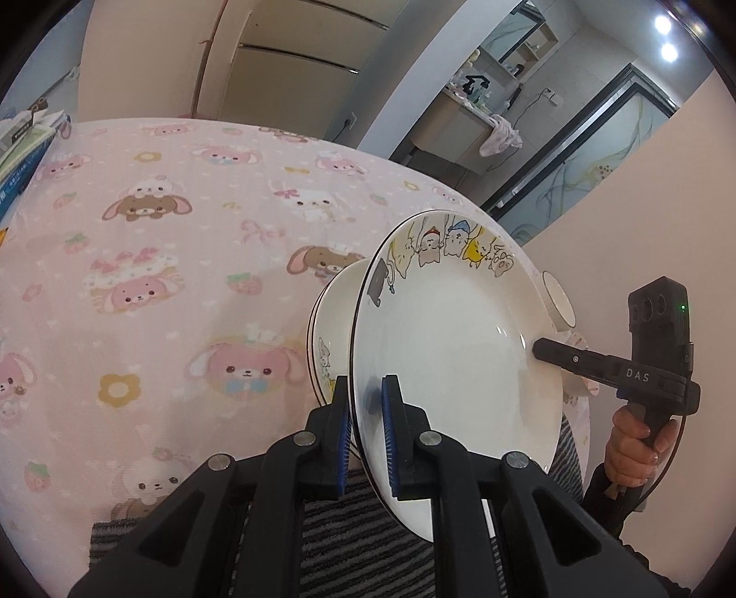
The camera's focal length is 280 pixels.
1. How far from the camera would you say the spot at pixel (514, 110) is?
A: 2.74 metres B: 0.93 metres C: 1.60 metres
C
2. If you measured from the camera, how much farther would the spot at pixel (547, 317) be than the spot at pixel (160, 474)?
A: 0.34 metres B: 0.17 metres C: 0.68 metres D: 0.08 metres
D
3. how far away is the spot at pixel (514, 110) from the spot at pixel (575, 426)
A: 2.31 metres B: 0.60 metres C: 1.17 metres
A
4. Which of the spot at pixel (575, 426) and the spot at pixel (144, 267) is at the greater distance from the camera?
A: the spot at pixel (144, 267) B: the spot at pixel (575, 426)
B
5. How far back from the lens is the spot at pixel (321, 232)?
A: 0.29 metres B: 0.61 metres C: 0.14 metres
A
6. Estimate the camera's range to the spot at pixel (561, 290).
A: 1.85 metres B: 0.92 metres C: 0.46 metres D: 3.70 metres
C
